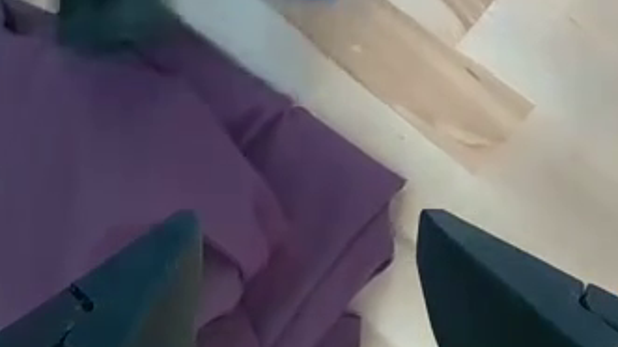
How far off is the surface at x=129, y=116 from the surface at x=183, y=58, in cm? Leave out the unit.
7.9

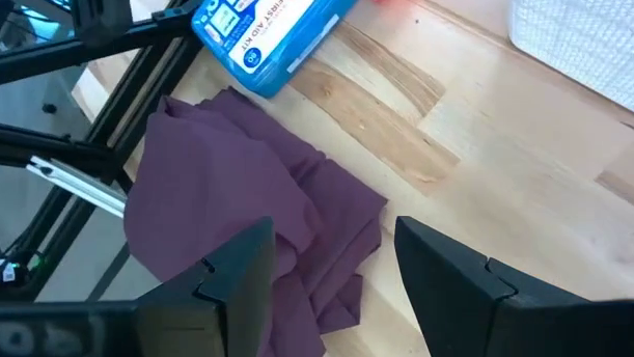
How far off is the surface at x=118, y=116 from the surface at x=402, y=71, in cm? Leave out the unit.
37.3

